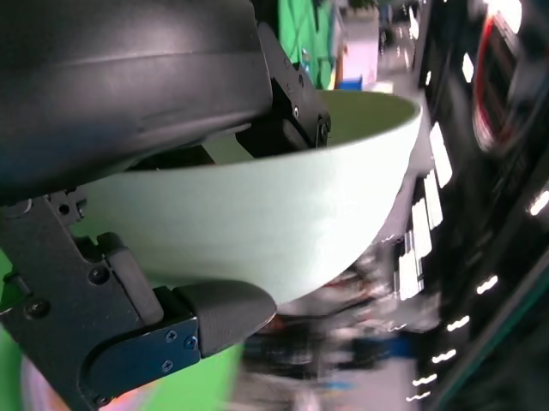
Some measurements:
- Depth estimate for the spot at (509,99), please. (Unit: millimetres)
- 4155 mm
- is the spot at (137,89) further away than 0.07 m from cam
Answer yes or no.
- no
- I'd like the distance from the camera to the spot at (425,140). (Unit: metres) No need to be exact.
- 1.43 m
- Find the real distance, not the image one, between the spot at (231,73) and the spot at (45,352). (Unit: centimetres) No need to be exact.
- 6 cm
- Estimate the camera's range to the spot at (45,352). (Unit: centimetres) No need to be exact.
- 6 cm
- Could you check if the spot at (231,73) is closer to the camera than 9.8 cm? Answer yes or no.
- yes
